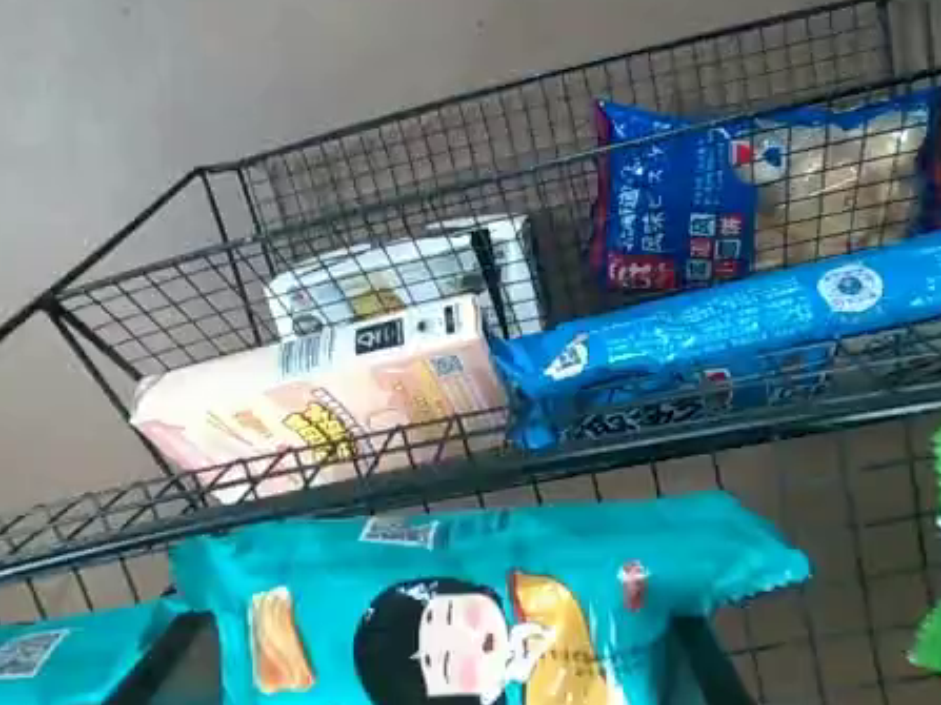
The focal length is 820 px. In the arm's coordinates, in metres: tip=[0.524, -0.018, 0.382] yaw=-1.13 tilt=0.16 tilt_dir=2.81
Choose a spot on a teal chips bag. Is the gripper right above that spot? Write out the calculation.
Teal chips bag: at (489, 645)
Going straight down, the gripper lands at: (446, 627)
Gap right in the picture: about 0.009 m
Gap up in the picture: about 0.003 m
Picture right, in the arm's axes = (cos(yaw), sin(yaw)) = (cos(-1.13), sin(-1.13)) = (0.427, -0.904)
Picture up, in the arm's axes = (-sin(yaw), cos(yaw)) = (0.904, 0.427)
Move = gap right * picture right + gap up * picture up = 0.009 * (0.427, -0.904) + 0.003 * (0.904, 0.427) = (0.007, -0.007) m
Target = tip + move = (0.524, -0.018) + (0.007, -0.007) = (0.531, -0.025) m
Length of the move = sqrt(0.007^2 + (-0.007)^2) = 0.010 m
Lined up (within 0.02 m)? 0.010 < 0.02, so yes
